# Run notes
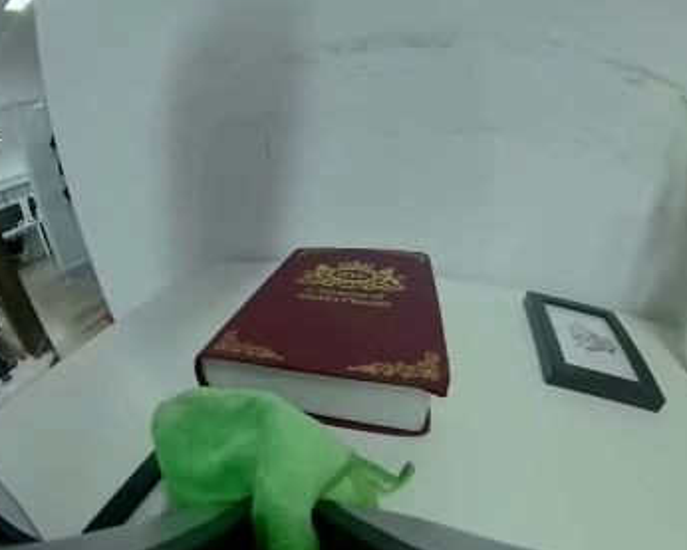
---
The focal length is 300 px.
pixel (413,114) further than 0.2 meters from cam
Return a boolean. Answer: true
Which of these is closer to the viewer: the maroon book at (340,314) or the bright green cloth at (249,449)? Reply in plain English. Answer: Looks like the bright green cloth.
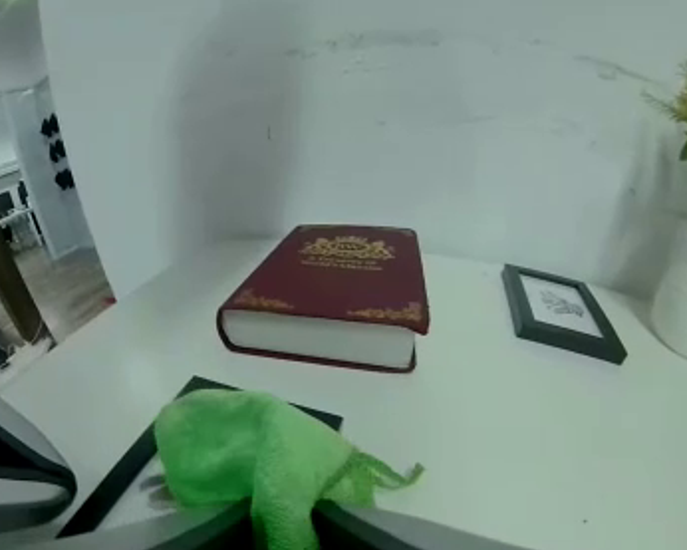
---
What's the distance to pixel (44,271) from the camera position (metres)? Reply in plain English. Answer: 2.761 meters from the camera.
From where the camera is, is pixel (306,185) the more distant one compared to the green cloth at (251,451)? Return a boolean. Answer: true
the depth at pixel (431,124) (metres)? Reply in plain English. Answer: The depth is 0.388 meters.
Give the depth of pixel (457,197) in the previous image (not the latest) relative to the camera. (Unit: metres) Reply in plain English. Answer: The depth is 0.368 meters.
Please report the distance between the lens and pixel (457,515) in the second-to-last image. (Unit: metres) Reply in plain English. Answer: That's 0.119 meters.
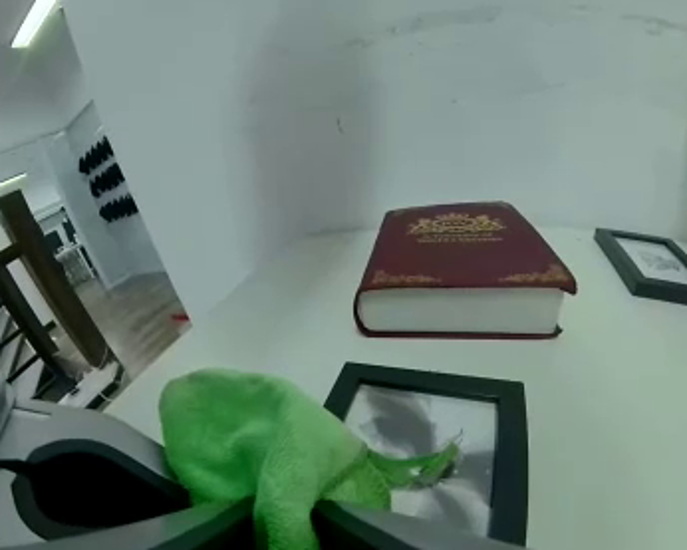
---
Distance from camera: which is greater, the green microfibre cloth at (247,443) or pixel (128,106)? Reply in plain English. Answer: Pixel (128,106) is more distant.
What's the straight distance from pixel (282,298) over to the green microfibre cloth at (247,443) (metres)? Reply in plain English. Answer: Around 0.245 meters.
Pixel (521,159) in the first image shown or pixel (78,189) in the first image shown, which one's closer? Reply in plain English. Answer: Pixel (521,159) in the first image shown is closer to the camera.
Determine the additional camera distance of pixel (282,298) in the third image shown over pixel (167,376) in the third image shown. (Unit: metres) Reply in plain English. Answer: 0.102 meters.
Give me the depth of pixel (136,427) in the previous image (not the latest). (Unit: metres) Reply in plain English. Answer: Roughly 0.153 meters.
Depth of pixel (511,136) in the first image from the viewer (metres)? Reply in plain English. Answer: Maybe 0.328 meters.
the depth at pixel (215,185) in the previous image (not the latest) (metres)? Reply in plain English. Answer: 0.494 meters from the camera.
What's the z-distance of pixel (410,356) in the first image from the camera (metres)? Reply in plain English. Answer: 0.171 meters.
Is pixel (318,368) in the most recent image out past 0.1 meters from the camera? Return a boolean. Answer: true
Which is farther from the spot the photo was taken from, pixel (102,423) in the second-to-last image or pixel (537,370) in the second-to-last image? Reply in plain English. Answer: The more distant is pixel (537,370) in the second-to-last image.
